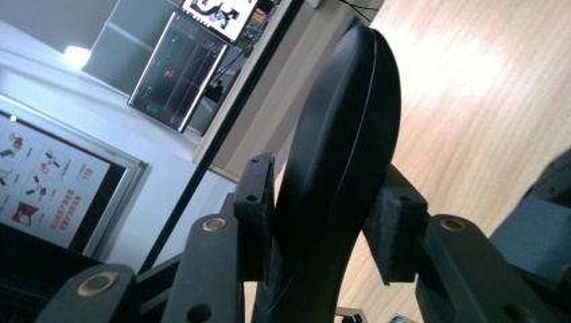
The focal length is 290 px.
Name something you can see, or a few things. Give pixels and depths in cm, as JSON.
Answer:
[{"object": "case", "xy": [337, 135], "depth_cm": 7.7}]

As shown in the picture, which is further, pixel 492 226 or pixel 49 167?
pixel 49 167

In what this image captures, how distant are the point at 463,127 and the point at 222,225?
0.683ft

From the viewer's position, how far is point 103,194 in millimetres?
1325

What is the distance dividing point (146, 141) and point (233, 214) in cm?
141.8

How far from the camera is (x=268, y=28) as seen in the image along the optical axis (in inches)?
50.21

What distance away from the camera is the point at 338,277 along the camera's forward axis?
0.086 metres

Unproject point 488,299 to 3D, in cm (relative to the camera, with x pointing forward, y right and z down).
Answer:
(4.9, 3.4, 2.3)

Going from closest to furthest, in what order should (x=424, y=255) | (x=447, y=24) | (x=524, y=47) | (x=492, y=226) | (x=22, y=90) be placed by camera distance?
(x=424, y=255), (x=492, y=226), (x=524, y=47), (x=447, y=24), (x=22, y=90)

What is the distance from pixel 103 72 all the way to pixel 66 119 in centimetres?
74.1

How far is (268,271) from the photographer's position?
85 mm

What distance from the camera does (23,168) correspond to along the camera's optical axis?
1229 millimetres

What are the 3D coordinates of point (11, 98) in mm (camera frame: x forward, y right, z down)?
(1188, -1124, -256)

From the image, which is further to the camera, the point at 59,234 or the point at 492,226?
the point at 59,234

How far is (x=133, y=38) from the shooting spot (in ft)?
6.060

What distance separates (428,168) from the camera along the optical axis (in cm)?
22.5

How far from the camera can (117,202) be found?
53.06 inches

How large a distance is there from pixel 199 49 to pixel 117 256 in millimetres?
1202
